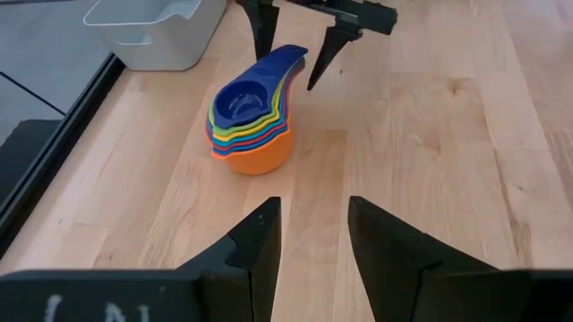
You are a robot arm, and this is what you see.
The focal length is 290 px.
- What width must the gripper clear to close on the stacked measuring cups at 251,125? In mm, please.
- 71 mm
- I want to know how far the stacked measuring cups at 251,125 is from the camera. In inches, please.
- 10.1 in
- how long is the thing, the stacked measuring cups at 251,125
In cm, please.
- 11.7 cm
